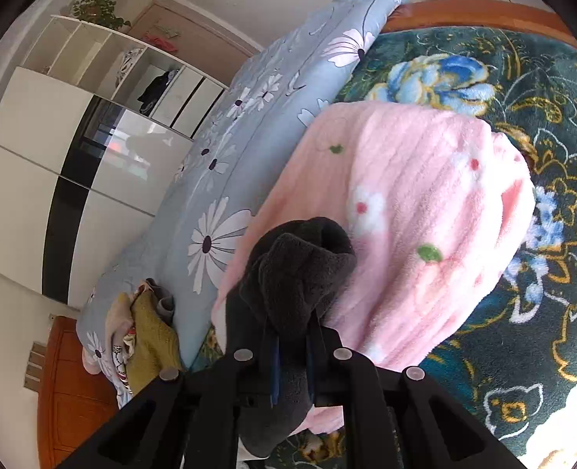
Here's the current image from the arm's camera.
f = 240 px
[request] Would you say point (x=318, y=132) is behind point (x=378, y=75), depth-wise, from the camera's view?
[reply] No
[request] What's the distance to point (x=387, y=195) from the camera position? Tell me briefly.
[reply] Maybe 146 millimeters.
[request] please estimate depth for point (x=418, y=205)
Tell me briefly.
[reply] Approximately 131 millimeters.
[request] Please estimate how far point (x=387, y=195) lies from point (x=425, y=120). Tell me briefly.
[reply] Best guess: 69 millimeters.
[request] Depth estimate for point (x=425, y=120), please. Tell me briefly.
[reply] 138 millimeters, roughly.
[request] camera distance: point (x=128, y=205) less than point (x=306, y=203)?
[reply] No
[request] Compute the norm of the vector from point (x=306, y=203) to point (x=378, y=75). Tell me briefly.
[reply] They're about 289 millimeters apart.
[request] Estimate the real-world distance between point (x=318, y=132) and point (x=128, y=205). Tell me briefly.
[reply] Roughly 1652 millimeters.
